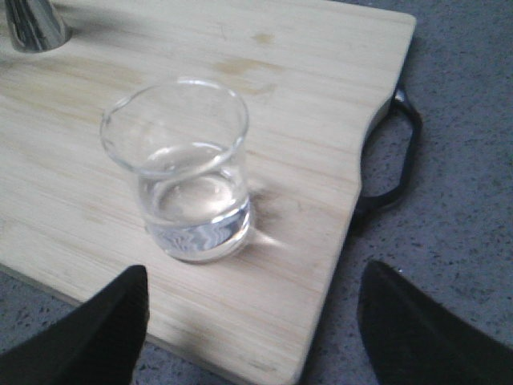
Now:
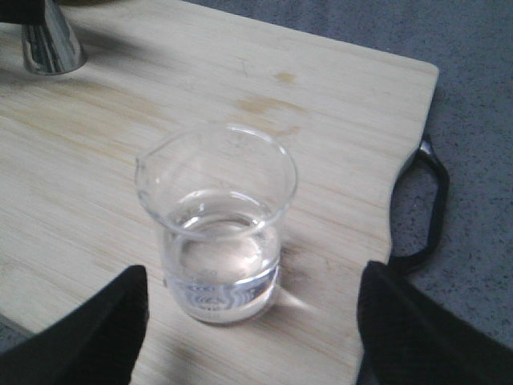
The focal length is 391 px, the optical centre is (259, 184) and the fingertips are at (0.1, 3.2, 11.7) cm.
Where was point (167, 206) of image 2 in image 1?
[138, 160]
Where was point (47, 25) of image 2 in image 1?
[29, 4]
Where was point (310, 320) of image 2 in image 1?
[282, 255]
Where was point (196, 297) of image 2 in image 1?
[173, 237]
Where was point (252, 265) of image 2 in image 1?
[220, 204]
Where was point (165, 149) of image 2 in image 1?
[131, 106]
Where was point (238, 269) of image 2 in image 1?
[207, 208]
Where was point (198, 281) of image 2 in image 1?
[172, 222]
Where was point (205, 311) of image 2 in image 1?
[183, 250]
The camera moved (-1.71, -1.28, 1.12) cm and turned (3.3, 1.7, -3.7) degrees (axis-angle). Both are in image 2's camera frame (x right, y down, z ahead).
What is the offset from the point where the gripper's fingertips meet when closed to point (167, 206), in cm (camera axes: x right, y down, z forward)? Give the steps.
Match in image 1: (138, 160)
Lens distortion: small
Without the rotation = (138, 160) rotated by (-3.3, -1.7, 3.7) degrees = (127, 174)
Disparity in x = 127 - 167 = -40 px
Pixels from centre = 127 - 259 = -132 px
Depth = (focal length · move right - pixels from centre · move ahead) / disparity = (391 · (-1.71) - (-132) · 1.12) / (-40) = (-668.61 - (-147.84)) / (-40) = -520.77 / (-40) = 13.0 cm
Right of the camera = (x - centre x) · depth / focal length = (167 - 259) · 13.0 / 391 = -3.1 cm
Down from the camera = (y - centre y) · depth / focal length = (206 - 184) · 13.0 / 391 = 0.7 cm
From the fingertips = (right, down, depth) - fingertips = (-3.1, 0.7, 13.0) - (0.1, 3.2, 11.7) = (-3.2, -2.5, 1.3) cm
Would the fingertips close on that exact spot? no
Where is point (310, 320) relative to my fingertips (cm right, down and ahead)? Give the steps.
Match in image 1: (282, 255)
Lens distortion: small
Without the rotation = (282, 255) rotated by (-3.3, -1.7, 3.7) degrees = (265, 279)
Disparity in x = 265 - 310 = -45 px
Pixels from centre = 265 - 259 = 6 px
Depth = (focal length · move right - pixels from centre · move ahead) / disparity = (391 · (-1.71) - 6 · 1.12) / (-45) = (-668.61 - 6.72) / (-45) = -675.33 / (-45) = 15.0 cm
Right of the camera = (x - centre x) · depth / focal length = (310 - 259) · 15.0 / 391 = 2.0 cm
Down from the camera = (y - centre y) · depth / focal length = (320 - 184) · 15.0 / 391 = 5.2 cm
From the fingertips = (right, down, depth) - fingertips = (2.0, 5.2, 15.0) - (0.1, 3.2, 11.7) = (1.9, 2.0, 3.3) cm
Would the fingertips close on that exact spot? no
